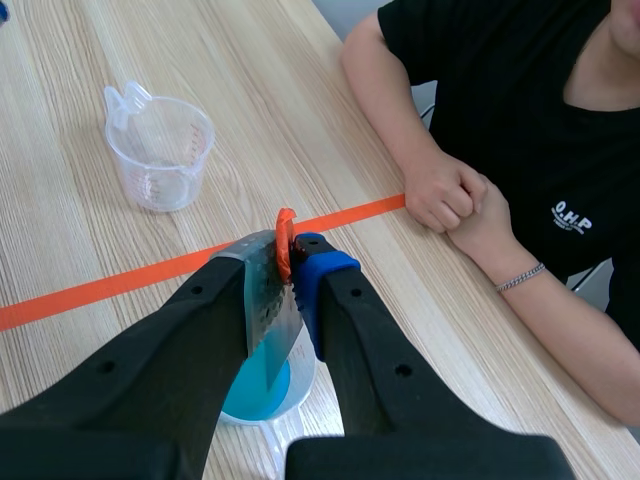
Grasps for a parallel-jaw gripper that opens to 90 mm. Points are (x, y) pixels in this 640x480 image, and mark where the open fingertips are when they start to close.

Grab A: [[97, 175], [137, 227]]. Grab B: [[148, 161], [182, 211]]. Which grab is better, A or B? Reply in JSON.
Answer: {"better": "B", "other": "slips"}

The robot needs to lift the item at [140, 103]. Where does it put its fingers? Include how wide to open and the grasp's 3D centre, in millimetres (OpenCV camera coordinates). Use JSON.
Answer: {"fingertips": [[83, 159], [144, 156]], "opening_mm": 51, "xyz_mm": [-196, -74, 360]}

